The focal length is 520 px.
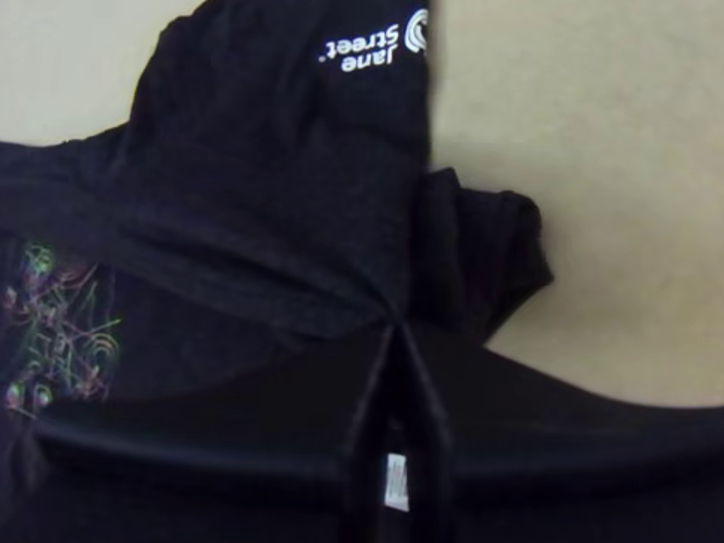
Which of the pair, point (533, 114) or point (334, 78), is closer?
point (533, 114)

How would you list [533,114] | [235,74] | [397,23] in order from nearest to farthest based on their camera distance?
[533,114] → [397,23] → [235,74]

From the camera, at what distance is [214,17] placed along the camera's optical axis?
25.7cm

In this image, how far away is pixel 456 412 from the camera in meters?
0.053

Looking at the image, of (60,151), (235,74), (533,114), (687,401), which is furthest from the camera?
(60,151)

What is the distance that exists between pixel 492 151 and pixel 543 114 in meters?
0.025

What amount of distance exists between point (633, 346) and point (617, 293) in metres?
0.019

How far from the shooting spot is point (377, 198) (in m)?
0.193

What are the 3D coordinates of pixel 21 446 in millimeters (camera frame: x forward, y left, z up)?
(275, 228, -125)

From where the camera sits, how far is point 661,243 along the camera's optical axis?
0.156 metres

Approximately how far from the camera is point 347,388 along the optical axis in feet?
0.208

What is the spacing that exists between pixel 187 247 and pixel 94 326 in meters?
0.090

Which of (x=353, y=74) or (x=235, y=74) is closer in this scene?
(x=353, y=74)

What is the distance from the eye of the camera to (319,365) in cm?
7.2

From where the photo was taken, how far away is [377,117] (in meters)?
0.205

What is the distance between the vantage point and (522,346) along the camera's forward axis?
0.556ft

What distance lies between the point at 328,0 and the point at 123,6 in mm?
221

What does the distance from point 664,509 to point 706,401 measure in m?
0.134

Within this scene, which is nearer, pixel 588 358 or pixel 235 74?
pixel 588 358

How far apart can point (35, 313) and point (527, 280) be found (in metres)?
0.303

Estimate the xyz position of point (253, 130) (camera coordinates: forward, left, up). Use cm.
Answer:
(23.2, 5.2, 6.5)

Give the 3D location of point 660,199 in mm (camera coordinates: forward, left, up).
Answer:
(158, -105, 23)

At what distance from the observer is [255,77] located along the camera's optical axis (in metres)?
0.238
